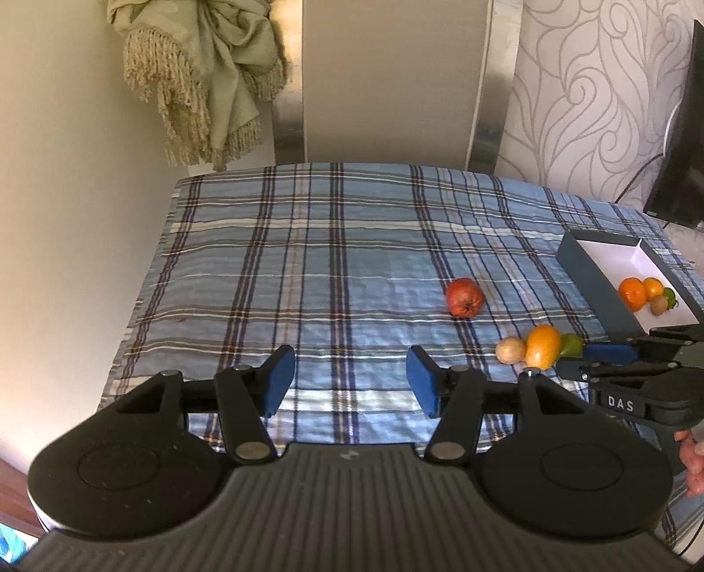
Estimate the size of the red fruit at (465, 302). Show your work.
Physical span ≈ 3.4 cm
Endpoints: (461, 278), (468, 317)
Apparent span = √((468 - 461)² + (317 - 278)²) = 40 px
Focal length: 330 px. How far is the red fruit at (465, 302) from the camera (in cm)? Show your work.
Depth = focal length · physical span / apparent span = 330 · 3.4 / 40 = 28.1 cm
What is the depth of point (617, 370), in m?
0.16
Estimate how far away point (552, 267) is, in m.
0.34
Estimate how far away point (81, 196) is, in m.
0.27
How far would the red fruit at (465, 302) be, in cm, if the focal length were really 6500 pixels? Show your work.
Depth = focal length · physical span / apparent span = 6500 · 3.4 / 40 = 552.5 cm
